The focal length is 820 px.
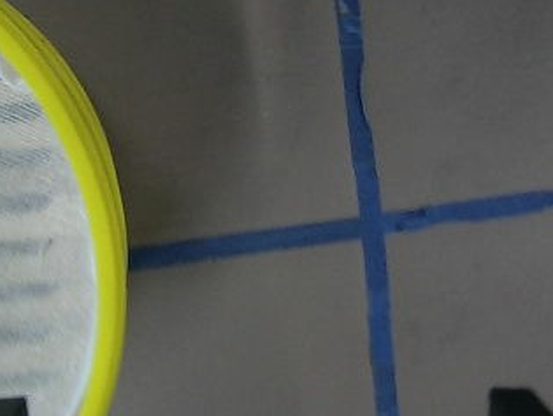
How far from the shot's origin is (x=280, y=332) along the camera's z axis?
13.99 inches

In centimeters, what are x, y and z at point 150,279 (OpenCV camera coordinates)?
(-5.3, 3.0, 34.1)

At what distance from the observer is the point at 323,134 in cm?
34.3

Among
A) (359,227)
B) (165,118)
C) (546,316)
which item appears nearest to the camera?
(165,118)

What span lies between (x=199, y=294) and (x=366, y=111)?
10.3cm

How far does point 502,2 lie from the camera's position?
0.35 m

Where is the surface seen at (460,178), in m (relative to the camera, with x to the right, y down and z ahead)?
(0.078, -0.013, 0.357)

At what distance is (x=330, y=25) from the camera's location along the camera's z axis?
0.34m

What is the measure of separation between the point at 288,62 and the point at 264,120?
0.03m

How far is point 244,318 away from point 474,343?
0.10m

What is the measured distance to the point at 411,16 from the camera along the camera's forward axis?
1.119ft

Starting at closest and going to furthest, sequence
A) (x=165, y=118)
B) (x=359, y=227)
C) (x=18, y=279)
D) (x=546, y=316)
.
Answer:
1. (x=18, y=279)
2. (x=165, y=118)
3. (x=359, y=227)
4. (x=546, y=316)

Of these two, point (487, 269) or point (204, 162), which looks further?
point (487, 269)

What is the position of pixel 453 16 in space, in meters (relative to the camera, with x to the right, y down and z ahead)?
(0.074, -0.080, 0.344)

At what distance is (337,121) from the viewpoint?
343 millimetres

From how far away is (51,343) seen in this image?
248 millimetres

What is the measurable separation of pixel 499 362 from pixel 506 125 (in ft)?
0.34

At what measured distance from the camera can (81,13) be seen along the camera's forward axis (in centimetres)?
31.6

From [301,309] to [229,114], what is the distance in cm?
8.9

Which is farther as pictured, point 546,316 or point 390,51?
point 546,316

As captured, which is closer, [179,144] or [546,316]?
[179,144]

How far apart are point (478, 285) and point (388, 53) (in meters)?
0.11

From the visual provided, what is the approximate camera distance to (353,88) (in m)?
0.34
